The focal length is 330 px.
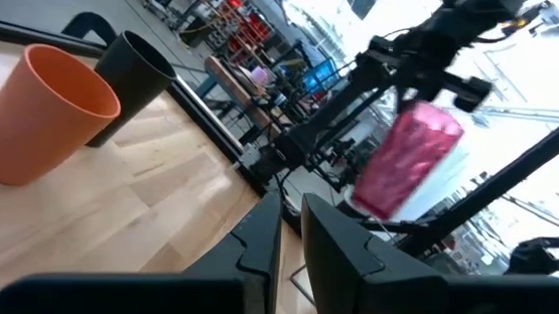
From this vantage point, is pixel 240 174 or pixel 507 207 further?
pixel 507 207

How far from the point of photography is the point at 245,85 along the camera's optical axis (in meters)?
1.81

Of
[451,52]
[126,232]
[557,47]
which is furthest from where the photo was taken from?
[557,47]

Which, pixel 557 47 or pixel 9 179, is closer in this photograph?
pixel 9 179

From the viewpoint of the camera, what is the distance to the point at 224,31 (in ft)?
15.66

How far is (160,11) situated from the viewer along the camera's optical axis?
476.2 cm

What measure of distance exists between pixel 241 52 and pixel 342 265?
198.54 inches

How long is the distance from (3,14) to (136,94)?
2424 millimetres

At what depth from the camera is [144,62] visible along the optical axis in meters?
0.34

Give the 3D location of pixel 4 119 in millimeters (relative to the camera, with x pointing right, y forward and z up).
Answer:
(-199, 225, 27)

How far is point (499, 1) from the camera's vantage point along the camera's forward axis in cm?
47.7

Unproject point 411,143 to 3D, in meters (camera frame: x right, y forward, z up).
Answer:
(0.190, 0.479, 0.020)

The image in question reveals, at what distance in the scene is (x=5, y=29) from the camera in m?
0.38

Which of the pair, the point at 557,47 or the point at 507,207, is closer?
the point at 557,47

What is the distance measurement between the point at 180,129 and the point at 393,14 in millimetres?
4730

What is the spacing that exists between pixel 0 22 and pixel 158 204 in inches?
11.73

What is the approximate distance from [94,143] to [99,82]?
0.400ft

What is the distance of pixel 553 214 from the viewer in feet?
13.78

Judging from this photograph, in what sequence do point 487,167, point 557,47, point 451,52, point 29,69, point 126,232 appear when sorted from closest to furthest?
point 29,69 < point 126,232 < point 451,52 < point 557,47 < point 487,167

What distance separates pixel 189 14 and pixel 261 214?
17.408 feet

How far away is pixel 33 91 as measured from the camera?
215 millimetres

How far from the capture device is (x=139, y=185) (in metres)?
0.41

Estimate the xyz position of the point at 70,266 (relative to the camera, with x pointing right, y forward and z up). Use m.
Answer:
(-0.169, 0.255, -0.088)
